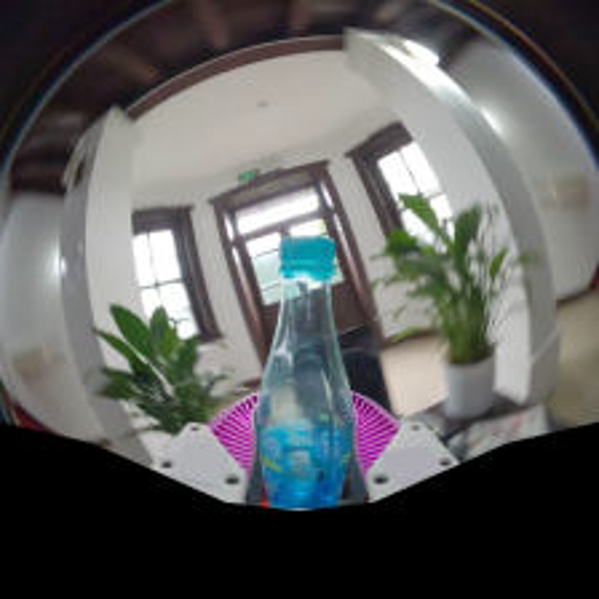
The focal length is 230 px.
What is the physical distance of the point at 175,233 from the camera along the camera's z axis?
142.49 inches

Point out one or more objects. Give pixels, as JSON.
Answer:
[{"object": "clear plastic bottle", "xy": [303, 375]}, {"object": "turquoise cap", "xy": [308, 260]}, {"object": "dark-framed door", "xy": [290, 228]}]

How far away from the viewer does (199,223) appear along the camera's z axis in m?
3.646

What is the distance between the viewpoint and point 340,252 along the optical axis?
12.050ft

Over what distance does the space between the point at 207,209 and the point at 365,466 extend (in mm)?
4240

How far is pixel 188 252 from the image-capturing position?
11.692 feet

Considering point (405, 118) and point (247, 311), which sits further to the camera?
point (247, 311)

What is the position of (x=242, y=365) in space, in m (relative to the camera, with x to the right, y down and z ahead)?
(-0.995, 1.127, 3.751)

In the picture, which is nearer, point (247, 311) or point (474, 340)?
point (474, 340)

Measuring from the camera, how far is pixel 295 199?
12.316 ft

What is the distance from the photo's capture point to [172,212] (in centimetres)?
341.9

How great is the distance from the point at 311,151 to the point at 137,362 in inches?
161.80

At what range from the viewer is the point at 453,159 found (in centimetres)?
94.3

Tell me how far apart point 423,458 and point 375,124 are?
430.5 centimetres

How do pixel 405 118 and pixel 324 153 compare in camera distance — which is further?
pixel 324 153

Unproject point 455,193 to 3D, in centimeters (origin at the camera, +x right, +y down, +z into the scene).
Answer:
(93.2, -62.8, 106.4)

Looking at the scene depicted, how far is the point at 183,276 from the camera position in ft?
11.860

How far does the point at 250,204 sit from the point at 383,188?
90.62 inches
